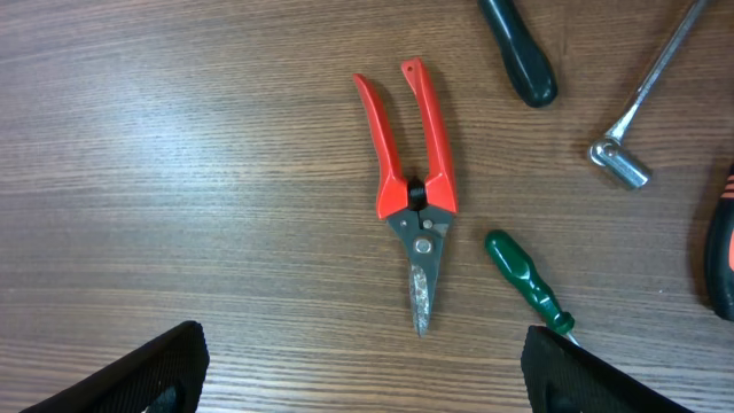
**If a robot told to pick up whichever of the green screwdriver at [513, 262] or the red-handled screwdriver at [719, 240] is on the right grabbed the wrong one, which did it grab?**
The green screwdriver

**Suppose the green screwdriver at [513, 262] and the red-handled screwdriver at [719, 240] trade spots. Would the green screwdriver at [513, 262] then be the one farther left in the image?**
No

